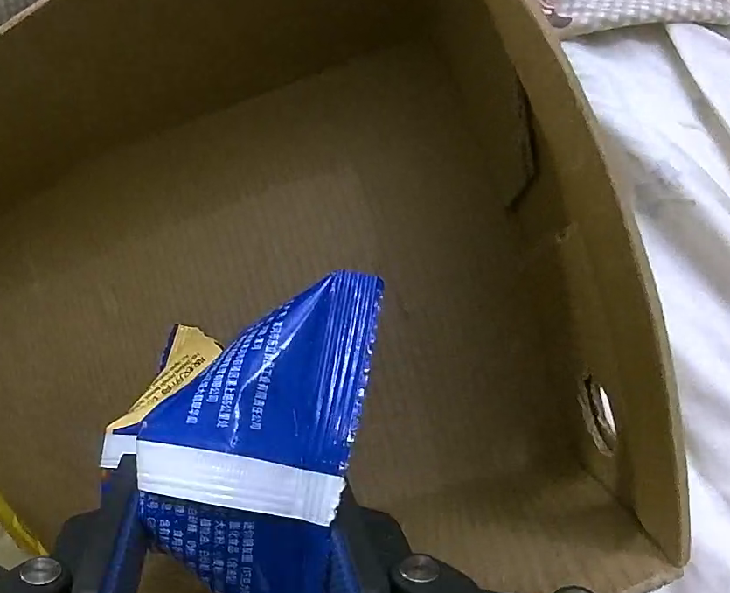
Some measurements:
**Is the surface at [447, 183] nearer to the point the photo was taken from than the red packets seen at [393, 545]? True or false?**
red packets not found

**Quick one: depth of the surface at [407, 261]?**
19.9 cm

